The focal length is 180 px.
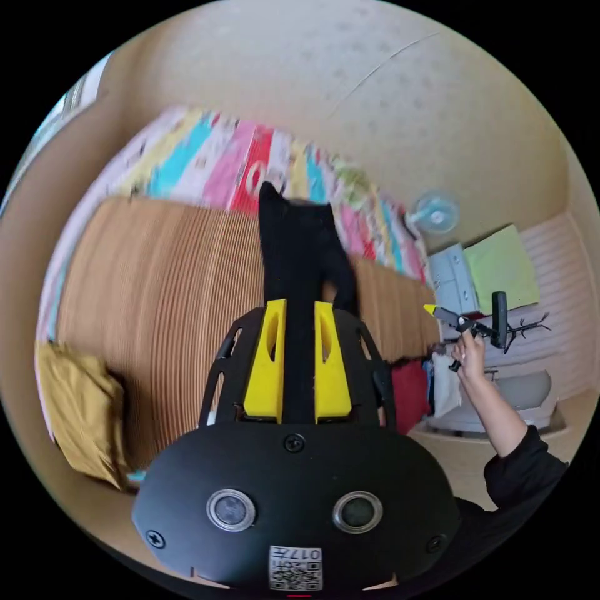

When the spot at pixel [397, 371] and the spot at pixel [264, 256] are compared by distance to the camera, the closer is the spot at pixel [264, 256].
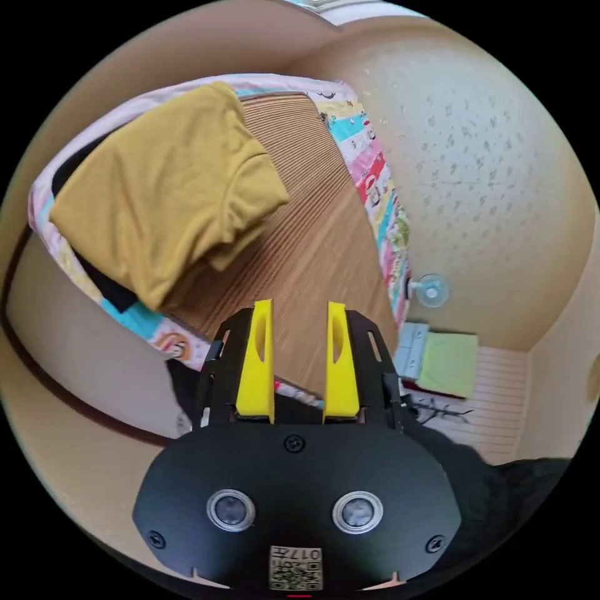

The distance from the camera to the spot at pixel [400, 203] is 1014 millimetres.
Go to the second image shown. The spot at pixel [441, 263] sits 1218 millimetres from the camera.
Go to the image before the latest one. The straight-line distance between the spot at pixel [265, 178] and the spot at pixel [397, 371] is 933 millimetres.
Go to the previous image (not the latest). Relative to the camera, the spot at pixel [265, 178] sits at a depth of 530 millimetres.
